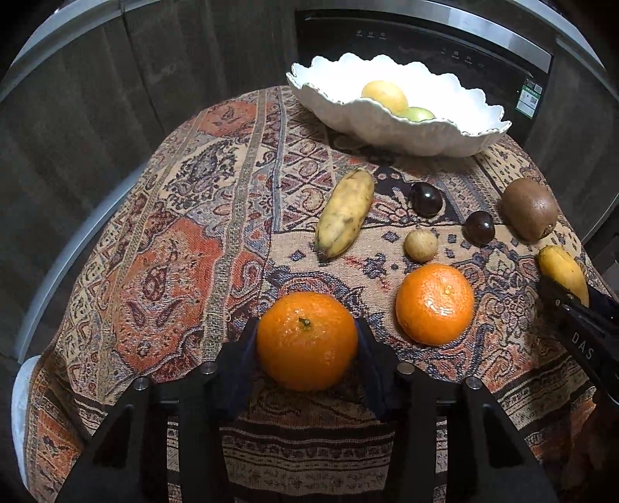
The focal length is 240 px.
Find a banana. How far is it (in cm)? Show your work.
Pixel: (345, 213)
Opposite edges: (324, 206), (362, 222)
Apparent size = √((362 − 324)² + (222 − 206)²) = 41 px
Real size ≈ 2.8 cm
Distance = focal length × real size ÷ apparent size = 240 × 2.8 ÷ 41 = 16.4 cm
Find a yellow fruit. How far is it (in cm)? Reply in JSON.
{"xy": [385, 94], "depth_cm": 20.8}
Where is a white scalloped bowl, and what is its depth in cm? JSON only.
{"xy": [422, 136], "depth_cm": 16.4}
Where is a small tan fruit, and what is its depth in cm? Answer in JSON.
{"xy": [421, 245], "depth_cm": 14.2}
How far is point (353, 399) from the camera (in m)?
0.109
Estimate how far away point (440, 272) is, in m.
0.111
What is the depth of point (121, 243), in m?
0.180
